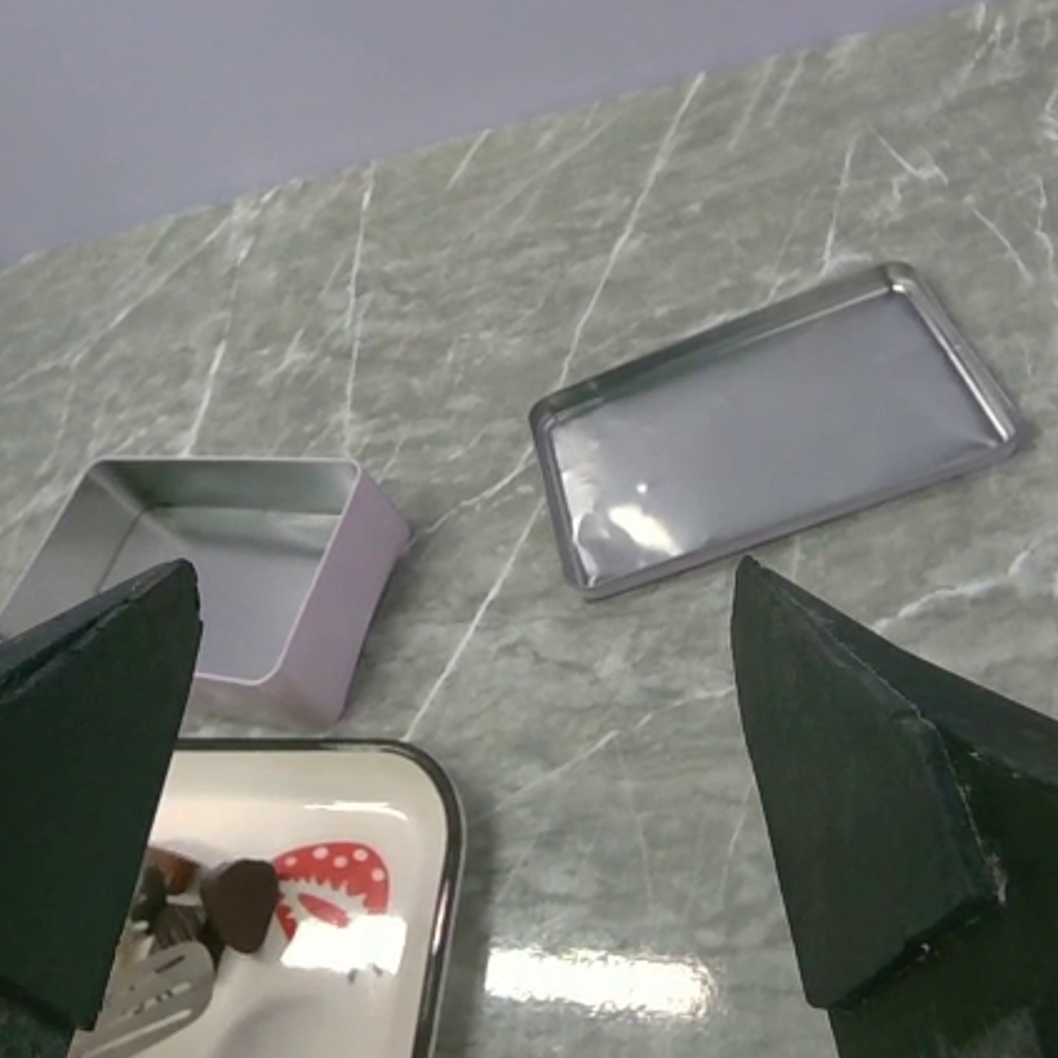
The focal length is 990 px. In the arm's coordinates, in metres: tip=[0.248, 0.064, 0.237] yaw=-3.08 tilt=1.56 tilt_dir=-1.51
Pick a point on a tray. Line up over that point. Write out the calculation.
Tray: at (428, 874)
Spot straight below the gripper: (775, 942)
Offset right in the picture ≈ -0.121 m
Offset up in the picture ≈ 0.034 m
Picture right, in the arm's axes = (cos(yaw), sin(yaw)) = (cos(-3.08), sin(-3.08)) = (-0.998, -0.062)
Picture up, in the arm's axes = (-sin(yaw), cos(yaw)) = (0.062, -0.998)
Move = offset right × picture right + offset up × picture up = -0.121 × (-0.998, -0.062) + 0.034 × (0.062, -0.998) = (0.123, -0.026) m
New position = tip + move = (0.248, 0.064) + (0.123, -0.026) = (0.371, 0.038) m
Distance to move = √(0.123² + (-0.026)²) = 0.126 m
Lined up to begin with (within 0.02 m)? 0.126 ≥ 0.02, so no
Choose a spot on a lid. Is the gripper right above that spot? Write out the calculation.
Lid: at (776, 428)
Spot straight below the gripper: (775, 942)
Offset right in the picture ≈ 0.037 m
Offset up in the picture ≈ 0.210 m
Picture right, in the arm's axes = (cos(yaw), sin(yaw)) = (cos(-3.08), sin(-3.08)) = (-0.998, -0.062)
Picture up, in the arm's axes = (-sin(yaw), cos(yaw)) = (0.062, -0.998)
Move = offset right × picture right + offset up × picture up = 0.037 × (-0.998, -0.062) + 0.210 × (0.062, -0.998) = (-0.024, -0.212) m
New position = tip + move = (0.248, 0.064) + (-0.024, -0.212) = (0.224, -0.148) m
Distance to move = √((-0.024)² + (-0.212)²) = 0.213 m
Lined up (within 0.02 m)? 0.213 ≥ 0.02, so no
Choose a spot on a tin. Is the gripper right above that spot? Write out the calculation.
Tin: at (213, 559)
Spot straight below the gripper: (775, 942)
Offset right in the picture ≈ -0.263 m
Offset up in the picture ≈ 0.216 m
Picture right, in the arm's axes = (cos(yaw), sin(yaw)) = (cos(-3.08), sin(-3.08)) = (-0.998, -0.062)
Picture up, in the arm's axes = (-sin(yaw), cos(yaw)) = (0.062, -0.998)
Move = offset right × picture right + offset up × picture up = -0.263 × (-0.998, -0.062) + 0.216 × (0.062, -0.998) = (0.276, -0.199) m
New position = tip + move = (0.248, 0.064) + (0.276, -0.199) = (0.524, -0.135) m
Distance to move = √(0.276² + (-0.199)²) = 0.340 m
Lined up (within 0.02 m)? 0.340 ≥ 0.02, so no
